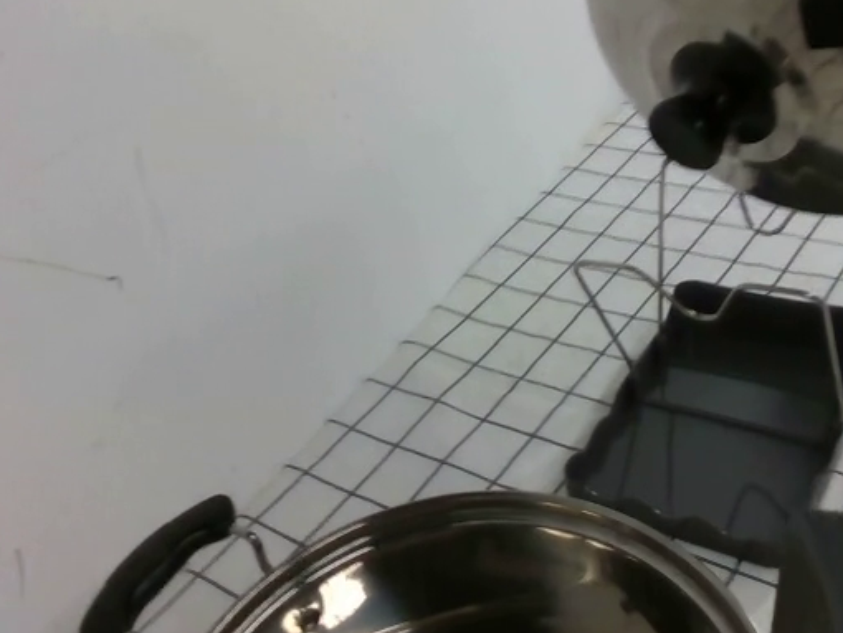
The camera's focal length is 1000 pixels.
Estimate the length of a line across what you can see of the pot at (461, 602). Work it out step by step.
Actual span: about 24.7 cm
Opposite edges: (95, 603), (734, 603)
Span in pixels = 734 - 95 = 639 px
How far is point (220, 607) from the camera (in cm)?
57.9
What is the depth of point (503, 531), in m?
0.440
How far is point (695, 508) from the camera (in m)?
0.582
